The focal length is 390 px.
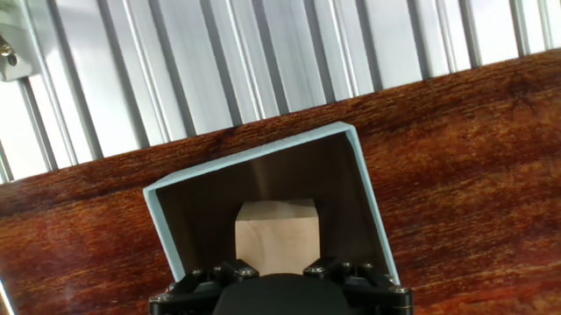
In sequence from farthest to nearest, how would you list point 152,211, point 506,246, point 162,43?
1. point 506,246
2. point 162,43
3. point 152,211

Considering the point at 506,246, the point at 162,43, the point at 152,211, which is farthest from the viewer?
the point at 506,246

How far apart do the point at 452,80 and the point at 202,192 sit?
0.227m

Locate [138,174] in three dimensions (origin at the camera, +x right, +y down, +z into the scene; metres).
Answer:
(-0.124, 0.010, 0.337)

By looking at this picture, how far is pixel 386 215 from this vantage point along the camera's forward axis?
1.123 ft

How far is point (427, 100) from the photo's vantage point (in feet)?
1.078

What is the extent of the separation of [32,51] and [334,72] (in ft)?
0.810

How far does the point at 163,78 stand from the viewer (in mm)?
328

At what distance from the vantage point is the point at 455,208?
34.1 centimetres

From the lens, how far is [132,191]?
33.9 cm

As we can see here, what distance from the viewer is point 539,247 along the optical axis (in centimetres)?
34.5

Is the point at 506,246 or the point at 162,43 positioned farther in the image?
the point at 506,246

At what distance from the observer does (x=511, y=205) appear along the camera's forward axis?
0.341 meters

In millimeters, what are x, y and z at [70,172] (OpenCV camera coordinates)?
(-181, 8, 337)

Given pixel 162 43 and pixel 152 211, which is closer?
pixel 152 211

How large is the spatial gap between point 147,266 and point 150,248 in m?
0.016

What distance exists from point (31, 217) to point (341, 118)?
279 mm

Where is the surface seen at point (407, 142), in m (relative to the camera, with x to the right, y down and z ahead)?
(0.104, -0.018, 0.333)

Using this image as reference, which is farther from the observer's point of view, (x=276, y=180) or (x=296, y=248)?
(x=276, y=180)

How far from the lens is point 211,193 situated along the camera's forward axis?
335 mm

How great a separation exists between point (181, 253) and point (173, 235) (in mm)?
17

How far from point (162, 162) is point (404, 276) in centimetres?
23.2

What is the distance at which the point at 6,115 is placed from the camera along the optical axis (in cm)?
33.1
